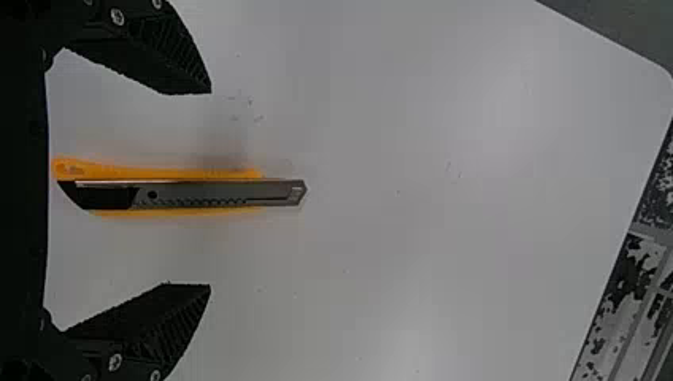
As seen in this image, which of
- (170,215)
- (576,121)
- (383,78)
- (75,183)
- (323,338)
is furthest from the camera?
(576,121)

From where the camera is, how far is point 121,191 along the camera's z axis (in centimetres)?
21.1

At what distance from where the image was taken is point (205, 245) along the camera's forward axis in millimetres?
249

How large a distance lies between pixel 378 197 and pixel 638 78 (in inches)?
10.71

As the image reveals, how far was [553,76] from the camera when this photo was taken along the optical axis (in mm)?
294

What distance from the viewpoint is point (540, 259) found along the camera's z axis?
32.4cm

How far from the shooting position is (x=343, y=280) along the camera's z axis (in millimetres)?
280

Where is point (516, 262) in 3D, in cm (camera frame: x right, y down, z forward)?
(16.7, 6.9, 31.9)

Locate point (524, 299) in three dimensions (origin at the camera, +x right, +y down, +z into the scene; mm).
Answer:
(180, 106, 328)

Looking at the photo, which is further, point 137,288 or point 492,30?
point 492,30

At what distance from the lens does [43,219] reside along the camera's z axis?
0.086 meters

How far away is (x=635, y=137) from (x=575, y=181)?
0.076 metres

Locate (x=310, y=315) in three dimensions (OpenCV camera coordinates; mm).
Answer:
(-21, 102, 278)

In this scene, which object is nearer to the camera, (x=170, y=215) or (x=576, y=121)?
(x=170, y=215)

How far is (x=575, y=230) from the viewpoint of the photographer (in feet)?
1.078

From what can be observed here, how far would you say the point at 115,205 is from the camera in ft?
0.693

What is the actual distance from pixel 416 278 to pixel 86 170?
0.254m

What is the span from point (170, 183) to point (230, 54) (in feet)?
0.310

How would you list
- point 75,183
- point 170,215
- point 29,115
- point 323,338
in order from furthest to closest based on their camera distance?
point 323,338 → point 170,215 → point 75,183 → point 29,115

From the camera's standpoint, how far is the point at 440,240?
0.295 metres

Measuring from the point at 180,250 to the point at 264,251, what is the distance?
2.33 inches

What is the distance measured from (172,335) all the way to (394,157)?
0.194 m

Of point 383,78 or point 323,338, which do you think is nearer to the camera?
point 383,78
